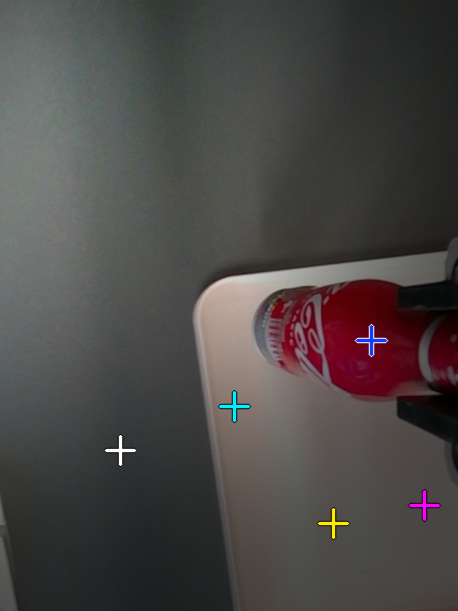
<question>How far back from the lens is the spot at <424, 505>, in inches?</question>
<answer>~17.1 inches</answer>
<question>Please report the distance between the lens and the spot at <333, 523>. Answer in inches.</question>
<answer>~17.1 inches</answer>
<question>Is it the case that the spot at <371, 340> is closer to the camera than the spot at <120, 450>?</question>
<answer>Yep</answer>
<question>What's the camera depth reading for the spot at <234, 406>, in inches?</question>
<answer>~16.5 inches</answer>
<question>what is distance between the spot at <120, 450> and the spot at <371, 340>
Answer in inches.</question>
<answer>~12.9 inches</answer>
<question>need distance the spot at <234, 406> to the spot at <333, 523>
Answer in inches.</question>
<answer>~5.8 inches</answer>
